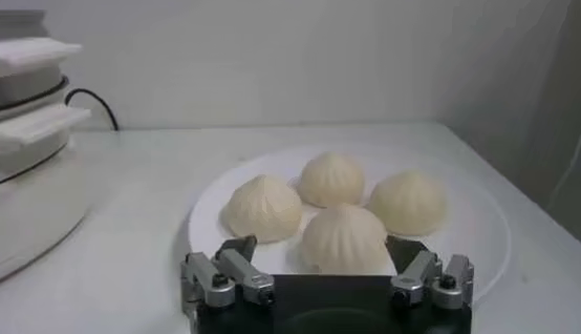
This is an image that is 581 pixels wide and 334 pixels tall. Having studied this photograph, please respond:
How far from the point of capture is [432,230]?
1.106ft

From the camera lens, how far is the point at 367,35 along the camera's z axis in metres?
0.578

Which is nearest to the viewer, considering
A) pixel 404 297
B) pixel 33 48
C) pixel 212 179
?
pixel 404 297

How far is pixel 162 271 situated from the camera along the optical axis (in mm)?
331

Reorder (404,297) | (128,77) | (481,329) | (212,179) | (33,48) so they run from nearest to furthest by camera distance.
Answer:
(404,297) → (481,329) → (33,48) → (212,179) → (128,77)

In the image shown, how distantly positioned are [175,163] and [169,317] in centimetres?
29.6

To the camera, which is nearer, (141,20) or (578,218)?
(141,20)

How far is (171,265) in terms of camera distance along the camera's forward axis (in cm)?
33.7

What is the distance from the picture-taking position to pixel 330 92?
625 millimetres

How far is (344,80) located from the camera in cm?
61.4

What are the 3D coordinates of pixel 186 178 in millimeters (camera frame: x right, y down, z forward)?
(-147, 15, 494)

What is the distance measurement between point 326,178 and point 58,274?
0.917 ft

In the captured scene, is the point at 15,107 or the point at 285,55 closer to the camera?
the point at 15,107

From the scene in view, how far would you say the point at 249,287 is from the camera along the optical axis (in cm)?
14.7

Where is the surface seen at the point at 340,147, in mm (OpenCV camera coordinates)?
(81, -31, 551)

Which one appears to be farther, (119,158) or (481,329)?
(119,158)

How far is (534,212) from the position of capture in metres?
0.391

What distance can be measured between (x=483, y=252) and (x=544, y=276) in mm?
62

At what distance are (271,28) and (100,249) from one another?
1.376 ft

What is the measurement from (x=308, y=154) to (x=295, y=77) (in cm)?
18.5

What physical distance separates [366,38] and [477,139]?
299 mm

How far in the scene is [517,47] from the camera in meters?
0.577

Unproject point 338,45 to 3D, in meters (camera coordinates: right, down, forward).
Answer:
(0.083, -0.210, 0.588)
